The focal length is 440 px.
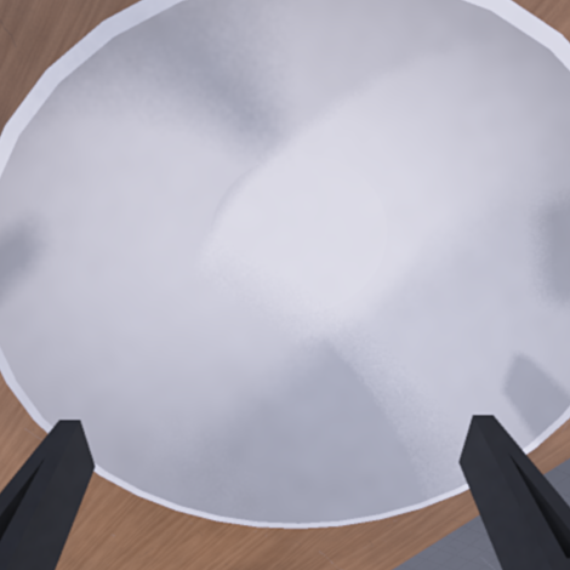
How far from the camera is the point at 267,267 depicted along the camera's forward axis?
180mm

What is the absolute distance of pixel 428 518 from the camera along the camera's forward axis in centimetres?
28.4

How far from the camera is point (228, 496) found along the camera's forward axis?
0.554ft

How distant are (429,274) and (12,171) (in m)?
0.14

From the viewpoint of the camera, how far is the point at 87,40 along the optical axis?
81mm

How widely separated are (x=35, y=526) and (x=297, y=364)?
0.13 metres

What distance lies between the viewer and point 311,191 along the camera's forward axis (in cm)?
16.3

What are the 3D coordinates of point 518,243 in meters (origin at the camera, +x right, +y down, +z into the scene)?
(0.079, -0.014, 0.148)

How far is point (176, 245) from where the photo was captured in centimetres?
17.0

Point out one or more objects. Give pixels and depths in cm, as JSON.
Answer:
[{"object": "bowl", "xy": [305, 238], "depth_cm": 17.4}]

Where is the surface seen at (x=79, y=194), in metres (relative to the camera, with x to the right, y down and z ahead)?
(-0.062, -0.027, 0.130)

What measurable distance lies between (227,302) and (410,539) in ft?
0.72

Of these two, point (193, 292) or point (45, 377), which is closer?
point (45, 377)

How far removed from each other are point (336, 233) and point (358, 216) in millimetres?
11

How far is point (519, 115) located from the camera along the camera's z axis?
0.383ft

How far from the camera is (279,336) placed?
0.20m

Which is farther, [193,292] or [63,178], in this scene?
[193,292]
